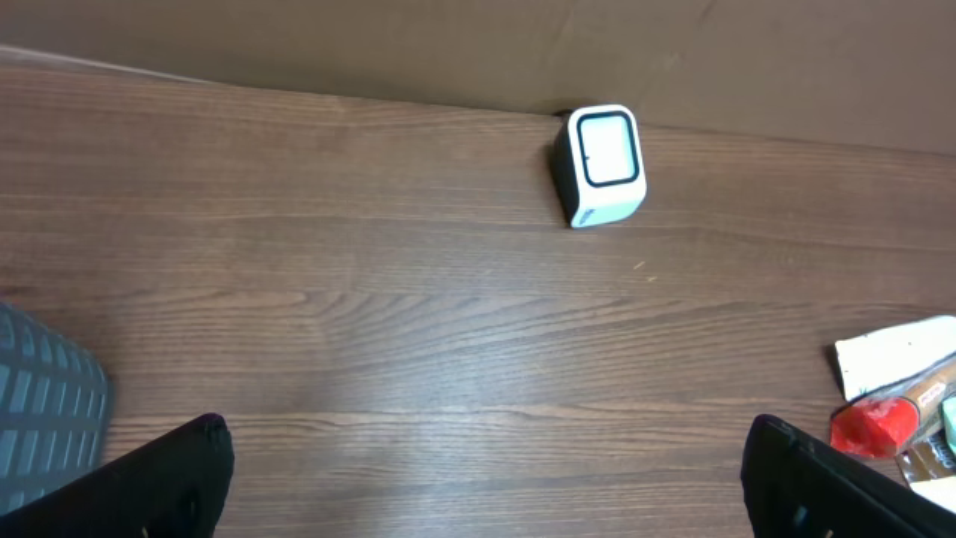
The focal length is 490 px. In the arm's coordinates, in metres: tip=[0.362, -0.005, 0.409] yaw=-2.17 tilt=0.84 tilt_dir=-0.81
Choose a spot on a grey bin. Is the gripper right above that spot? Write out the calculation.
Grey bin: pixel (45, 405)
Spot straight below the gripper: (385, 449)
Gap right in the picture ≈ -0.237 m
Gap up in the picture ≈ 0.026 m
Picture right, in the arm's axes = (cos(yaw), sin(yaw)) = (cos(-2.17), sin(-2.17)) = (-0.564, -0.826)
Picture up, in the arm's axes = (-sin(yaw), cos(yaw)) = (0.826, -0.564)
Move = gap right × picture right + gap up × picture up = -0.237 × (-0.564, -0.826) + 0.026 × (0.826, -0.564) = (0.155, 0.181) m
Goal = tip + move = (0.362, -0.005) + (0.155, 0.181) = (0.517, 0.176) m
Distance to move = √(0.155² + 0.181²) = 0.238 m
Lined up (within 0.02 m)? 0.238 ≥ 0.02, so no
